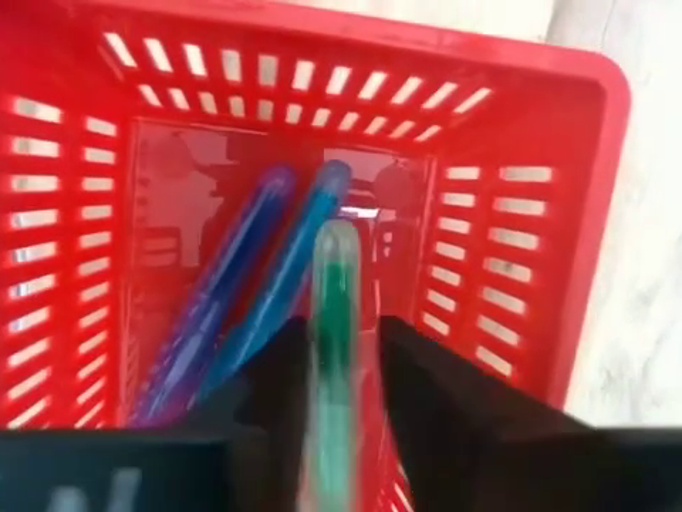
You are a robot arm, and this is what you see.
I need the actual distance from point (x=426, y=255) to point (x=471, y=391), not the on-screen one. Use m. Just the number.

0.072

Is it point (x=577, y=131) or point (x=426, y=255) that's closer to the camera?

point (x=577, y=131)

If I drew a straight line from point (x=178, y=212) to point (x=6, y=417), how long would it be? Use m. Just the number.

0.064

